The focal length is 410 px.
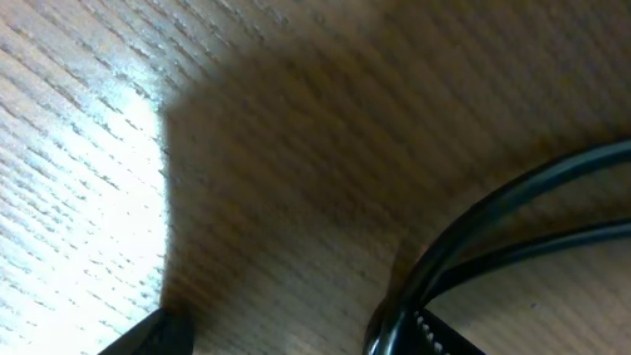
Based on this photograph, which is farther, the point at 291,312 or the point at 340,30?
the point at 291,312

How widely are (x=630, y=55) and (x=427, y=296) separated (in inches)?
2.29

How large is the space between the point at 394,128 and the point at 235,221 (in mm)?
37

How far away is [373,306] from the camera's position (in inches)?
3.66

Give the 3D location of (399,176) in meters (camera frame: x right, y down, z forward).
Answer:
(0.016, 0.000, 0.081)

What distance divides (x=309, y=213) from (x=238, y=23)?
3.8 cm

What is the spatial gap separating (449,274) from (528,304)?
0.022m

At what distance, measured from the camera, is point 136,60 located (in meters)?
0.070

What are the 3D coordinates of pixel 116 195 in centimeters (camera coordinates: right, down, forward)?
(-4.0, 0.4, 8.0)

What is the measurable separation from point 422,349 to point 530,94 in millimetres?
51

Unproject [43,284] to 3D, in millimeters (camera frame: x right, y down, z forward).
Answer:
(-62, 24, 88)

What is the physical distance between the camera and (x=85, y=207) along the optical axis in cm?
8.1

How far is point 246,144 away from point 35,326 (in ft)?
0.230

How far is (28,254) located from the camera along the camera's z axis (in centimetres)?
8.5

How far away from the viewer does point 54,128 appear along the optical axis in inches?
2.92

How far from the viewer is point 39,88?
71mm

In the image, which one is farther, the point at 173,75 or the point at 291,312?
the point at 291,312

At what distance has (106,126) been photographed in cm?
7.5

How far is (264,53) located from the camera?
71 mm

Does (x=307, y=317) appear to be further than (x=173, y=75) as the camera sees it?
Yes

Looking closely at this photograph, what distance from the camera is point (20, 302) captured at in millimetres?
90
